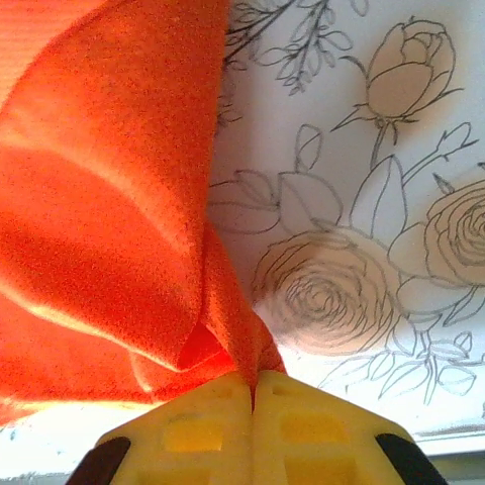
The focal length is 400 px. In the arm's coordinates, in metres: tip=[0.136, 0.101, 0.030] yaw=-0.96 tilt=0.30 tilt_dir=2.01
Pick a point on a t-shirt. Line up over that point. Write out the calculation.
T-shirt: at (73, 202)
Spot straight below the gripper: (274, 336)
Offset right in the picture: about -0.052 m
Offset up in the picture: about 0.040 m
Picture right, in the arm's axes = (cos(yaw), sin(yaw)) = (cos(-0.96), sin(-0.96)) = (0.574, -0.819)
Picture up, in the arm's axes = (-sin(yaw), cos(yaw)) = (0.819, 0.574)
Move = offset right * picture right + offset up * picture up = -0.052 * (0.574, -0.819) + 0.040 * (0.819, 0.574) = (0.003, 0.066) m
Goal = tip + move = (0.136, 0.101) + (0.003, 0.066) = (0.139, 0.167) m
Distance to move = sqrt(0.003^2 + 0.066^2) = 0.066 m
Lined up before moving (within 0.02 m)? 0.066 >= 0.02, so no
